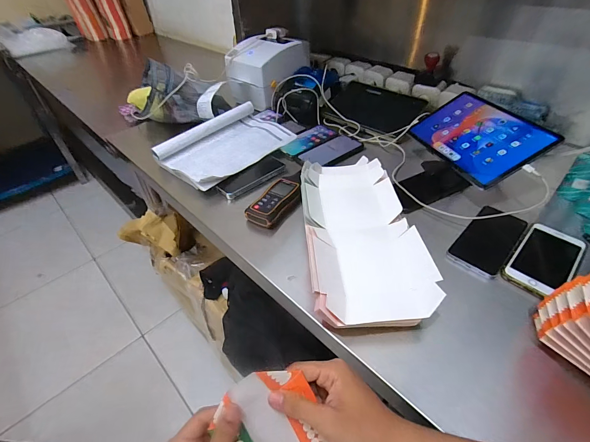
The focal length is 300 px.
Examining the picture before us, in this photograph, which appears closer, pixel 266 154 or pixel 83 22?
pixel 266 154

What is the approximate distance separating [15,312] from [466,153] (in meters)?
1.826

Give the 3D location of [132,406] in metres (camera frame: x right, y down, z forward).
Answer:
(-0.572, 0.652, 1.067)

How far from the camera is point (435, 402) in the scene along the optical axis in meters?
0.398

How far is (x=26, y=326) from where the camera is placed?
4.231 ft

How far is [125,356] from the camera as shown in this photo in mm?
1219

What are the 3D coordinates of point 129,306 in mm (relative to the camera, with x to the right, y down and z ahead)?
(-760, 393, 1398)

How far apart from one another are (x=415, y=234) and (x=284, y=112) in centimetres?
56.9

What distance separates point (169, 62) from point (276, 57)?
4.884 feet

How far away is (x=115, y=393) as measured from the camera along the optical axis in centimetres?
111.2

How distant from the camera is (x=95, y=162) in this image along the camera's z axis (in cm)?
191.8

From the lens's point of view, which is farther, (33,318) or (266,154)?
(33,318)

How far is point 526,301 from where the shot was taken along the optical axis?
440 millimetres

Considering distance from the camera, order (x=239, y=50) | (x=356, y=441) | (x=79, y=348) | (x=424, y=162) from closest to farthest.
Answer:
(x=356, y=441) < (x=424, y=162) < (x=239, y=50) < (x=79, y=348)

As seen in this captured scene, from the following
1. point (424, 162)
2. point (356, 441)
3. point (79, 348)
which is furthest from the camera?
point (79, 348)

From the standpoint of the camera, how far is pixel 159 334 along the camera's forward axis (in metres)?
1.286

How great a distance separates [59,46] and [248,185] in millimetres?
1857

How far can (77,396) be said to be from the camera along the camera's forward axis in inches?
43.85

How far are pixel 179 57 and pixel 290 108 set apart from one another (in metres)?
1.496

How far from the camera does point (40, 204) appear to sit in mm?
1893

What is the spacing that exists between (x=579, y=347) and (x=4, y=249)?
2.266 meters

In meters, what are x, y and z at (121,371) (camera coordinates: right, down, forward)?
(-0.667, 0.579, 1.168)

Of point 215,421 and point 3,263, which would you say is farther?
point 3,263
